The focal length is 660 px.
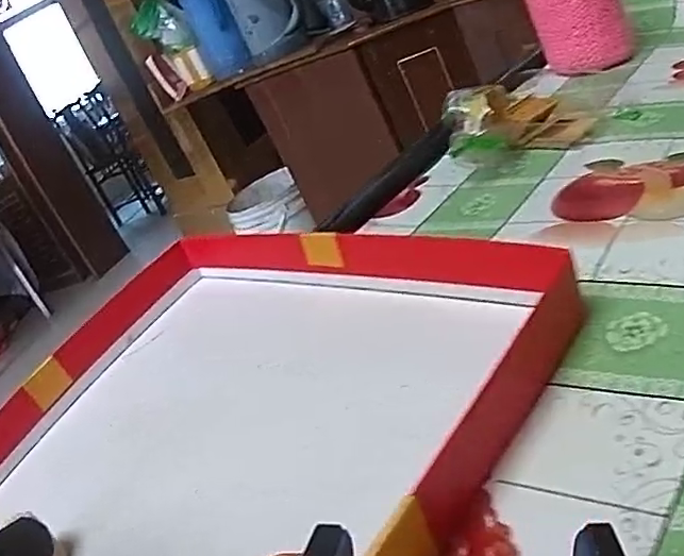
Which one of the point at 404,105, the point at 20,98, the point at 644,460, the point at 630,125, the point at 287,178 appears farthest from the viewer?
the point at 20,98

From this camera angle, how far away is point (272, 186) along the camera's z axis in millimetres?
2091

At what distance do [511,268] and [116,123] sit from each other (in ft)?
14.653

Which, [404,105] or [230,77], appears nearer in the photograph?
[404,105]

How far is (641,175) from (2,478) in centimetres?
38.1

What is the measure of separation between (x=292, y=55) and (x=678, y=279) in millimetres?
1499

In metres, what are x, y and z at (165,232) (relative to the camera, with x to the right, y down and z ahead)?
(-1.020, -0.281, 3.689)

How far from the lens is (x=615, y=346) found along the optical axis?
0.219 meters

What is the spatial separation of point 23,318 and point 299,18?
310.1cm

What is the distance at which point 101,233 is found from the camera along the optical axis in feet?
12.230

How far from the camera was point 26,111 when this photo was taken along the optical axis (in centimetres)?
338.4

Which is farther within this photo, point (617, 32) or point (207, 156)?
point (207, 156)

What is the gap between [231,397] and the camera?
11.26 inches

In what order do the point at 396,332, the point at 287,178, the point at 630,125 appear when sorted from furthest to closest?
the point at 287,178
the point at 630,125
the point at 396,332

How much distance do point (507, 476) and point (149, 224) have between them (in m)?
4.072

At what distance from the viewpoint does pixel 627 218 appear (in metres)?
0.285

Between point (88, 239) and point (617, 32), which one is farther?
point (88, 239)

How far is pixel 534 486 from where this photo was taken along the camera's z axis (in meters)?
0.182

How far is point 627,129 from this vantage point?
0.374m

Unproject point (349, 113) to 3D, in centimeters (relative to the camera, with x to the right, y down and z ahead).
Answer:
(0.9, -41.4, 161.2)

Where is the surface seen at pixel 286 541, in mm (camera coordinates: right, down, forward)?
(-20, 85, 201)

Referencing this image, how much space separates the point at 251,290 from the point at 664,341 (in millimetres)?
226

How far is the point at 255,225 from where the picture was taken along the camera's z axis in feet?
6.528
